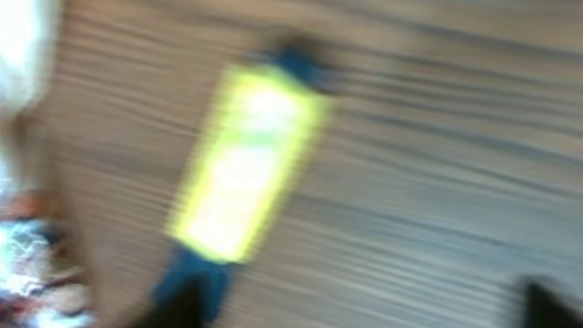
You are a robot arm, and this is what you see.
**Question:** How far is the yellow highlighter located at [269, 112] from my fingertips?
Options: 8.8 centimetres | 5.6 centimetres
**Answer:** 8.8 centimetres

